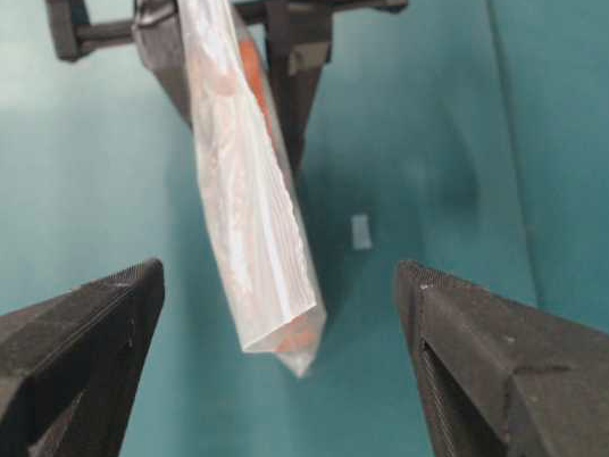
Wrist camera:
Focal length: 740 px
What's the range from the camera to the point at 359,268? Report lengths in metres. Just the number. 0.383
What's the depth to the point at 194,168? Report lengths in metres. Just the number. 0.399
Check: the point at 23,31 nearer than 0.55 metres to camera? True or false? True
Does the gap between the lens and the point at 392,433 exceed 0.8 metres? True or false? False
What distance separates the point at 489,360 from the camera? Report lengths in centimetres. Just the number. 10.1
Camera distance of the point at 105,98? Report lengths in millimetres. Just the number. 411
